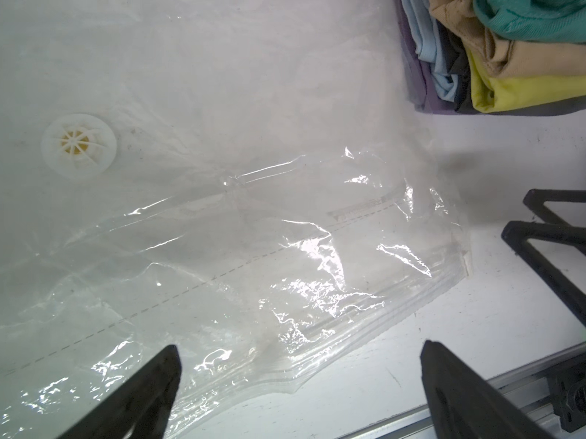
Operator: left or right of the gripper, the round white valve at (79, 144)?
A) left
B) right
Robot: A)
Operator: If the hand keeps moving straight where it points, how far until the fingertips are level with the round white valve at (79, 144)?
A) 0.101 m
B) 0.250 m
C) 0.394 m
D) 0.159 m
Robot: D)
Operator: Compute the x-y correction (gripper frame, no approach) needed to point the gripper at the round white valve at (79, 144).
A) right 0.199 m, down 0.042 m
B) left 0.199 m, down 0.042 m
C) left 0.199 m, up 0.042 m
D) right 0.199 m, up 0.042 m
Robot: C)
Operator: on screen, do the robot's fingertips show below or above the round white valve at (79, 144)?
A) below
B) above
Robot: A)
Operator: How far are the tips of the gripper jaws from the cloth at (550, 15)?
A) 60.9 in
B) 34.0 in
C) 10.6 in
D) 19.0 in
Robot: C)
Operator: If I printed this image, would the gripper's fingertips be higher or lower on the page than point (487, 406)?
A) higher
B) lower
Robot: A)
